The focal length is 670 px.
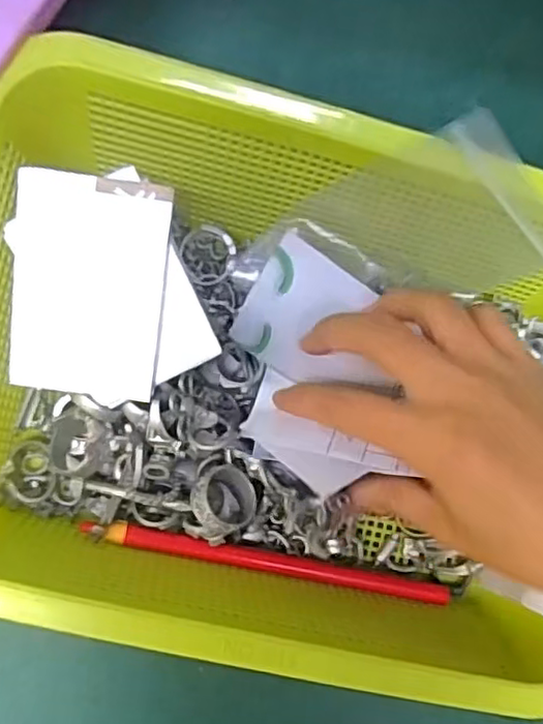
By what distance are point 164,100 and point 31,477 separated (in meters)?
0.157

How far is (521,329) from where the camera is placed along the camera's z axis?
297 mm

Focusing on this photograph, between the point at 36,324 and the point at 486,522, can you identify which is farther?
the point at 36,324

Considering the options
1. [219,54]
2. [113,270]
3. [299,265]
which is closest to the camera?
[113,270]

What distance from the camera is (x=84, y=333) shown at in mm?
255

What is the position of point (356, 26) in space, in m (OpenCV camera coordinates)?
(0.040, -0.157, 0.343)

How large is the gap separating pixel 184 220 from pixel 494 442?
159mm

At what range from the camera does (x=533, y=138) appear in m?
0.337

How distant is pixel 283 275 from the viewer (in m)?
0.285

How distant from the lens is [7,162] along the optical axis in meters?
0.245

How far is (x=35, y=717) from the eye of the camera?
0.269 metres

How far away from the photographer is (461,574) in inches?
11.50

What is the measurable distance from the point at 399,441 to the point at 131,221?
0.125 metres

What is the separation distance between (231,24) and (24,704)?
32.3 centimetres

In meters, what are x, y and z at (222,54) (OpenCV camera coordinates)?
(-0.023, -0.141, 0.334)

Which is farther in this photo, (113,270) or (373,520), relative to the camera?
(373,520)

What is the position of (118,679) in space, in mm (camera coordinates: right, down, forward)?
(-67, 139, 276)

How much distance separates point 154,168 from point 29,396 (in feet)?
0.347

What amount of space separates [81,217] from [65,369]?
5.6 cm

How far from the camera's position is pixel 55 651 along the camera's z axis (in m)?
0.275

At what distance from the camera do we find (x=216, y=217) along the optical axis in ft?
0.971

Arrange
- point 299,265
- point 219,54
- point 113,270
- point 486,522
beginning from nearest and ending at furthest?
point 486,522, point 113,270, point 299,265, point 219,54
